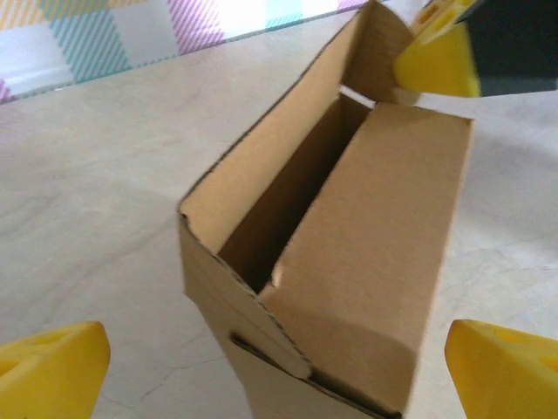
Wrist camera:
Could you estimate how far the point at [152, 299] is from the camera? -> 27.4 centimetres.
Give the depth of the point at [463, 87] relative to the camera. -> 15.2 centimetres.
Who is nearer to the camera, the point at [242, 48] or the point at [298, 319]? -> The point at [298, 319].
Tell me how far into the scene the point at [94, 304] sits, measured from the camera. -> 27.2 centimetres.
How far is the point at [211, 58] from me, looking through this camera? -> 56.2 centimetres.
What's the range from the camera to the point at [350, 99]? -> 18.5 centimetres.
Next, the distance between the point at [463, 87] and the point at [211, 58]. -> 49.2 centimetres.
